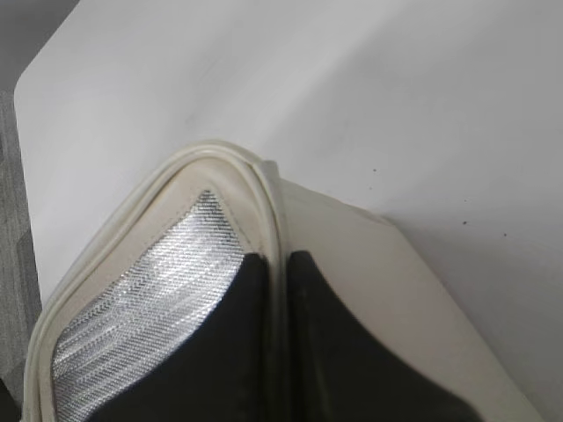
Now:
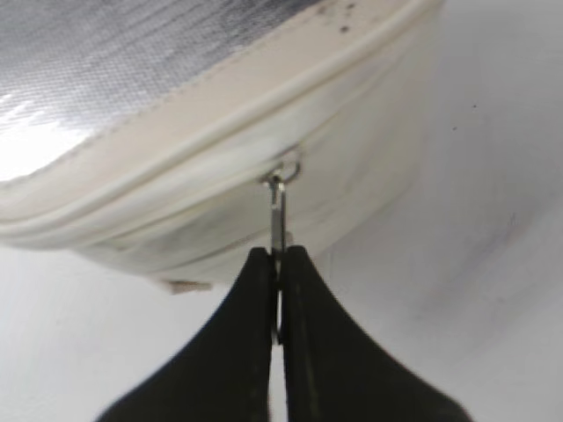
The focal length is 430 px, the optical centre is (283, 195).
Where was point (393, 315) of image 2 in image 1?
out of view
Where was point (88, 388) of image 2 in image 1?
out of view
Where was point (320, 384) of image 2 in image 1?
on the gripper
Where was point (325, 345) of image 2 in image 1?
on the gripper
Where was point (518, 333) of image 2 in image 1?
out of view
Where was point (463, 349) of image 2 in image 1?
out of view
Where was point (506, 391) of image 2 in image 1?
out of view
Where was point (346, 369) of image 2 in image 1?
on the gripper
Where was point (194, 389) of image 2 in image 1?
on the gripper
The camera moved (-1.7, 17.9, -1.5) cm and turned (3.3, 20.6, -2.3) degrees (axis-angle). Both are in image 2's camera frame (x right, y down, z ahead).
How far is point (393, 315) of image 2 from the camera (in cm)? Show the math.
Same point in image 1: out of view, so can't triangulate
Depth by eye ≈ 19.9 cm
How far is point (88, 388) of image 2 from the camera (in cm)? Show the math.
Same point in image 1: out of view, so can't triangulate
Depth by eye ≈ 21.5 cm
